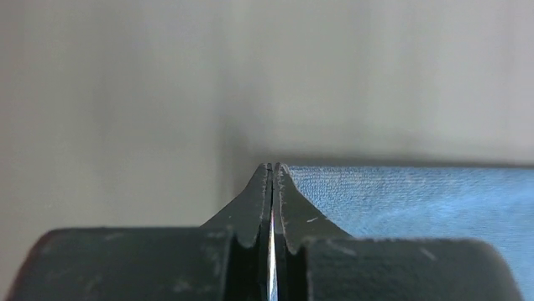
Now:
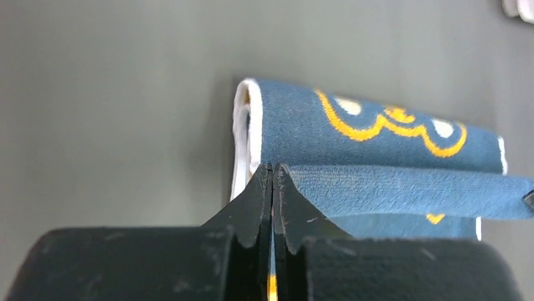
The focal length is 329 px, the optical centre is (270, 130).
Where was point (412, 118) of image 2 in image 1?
out of view
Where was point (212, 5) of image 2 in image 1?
hidden
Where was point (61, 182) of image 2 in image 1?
out of view
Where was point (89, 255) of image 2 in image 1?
on the gripper
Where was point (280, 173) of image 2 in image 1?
on the gripper
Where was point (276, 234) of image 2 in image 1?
on the gripper
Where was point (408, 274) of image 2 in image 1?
on the gripper
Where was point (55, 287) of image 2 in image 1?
on the gripper
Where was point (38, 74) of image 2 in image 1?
out of view
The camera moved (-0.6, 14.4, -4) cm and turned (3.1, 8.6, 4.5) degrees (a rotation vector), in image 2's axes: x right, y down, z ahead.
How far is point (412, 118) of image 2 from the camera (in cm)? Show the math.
Same point in image 1: out of view, so can't triangulate
Estimated depth ~ 25.3 cm
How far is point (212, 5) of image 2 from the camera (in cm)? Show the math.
Same point in image 1: hidden, so can't triangulate
Estimated depth ~ 20.3 cm
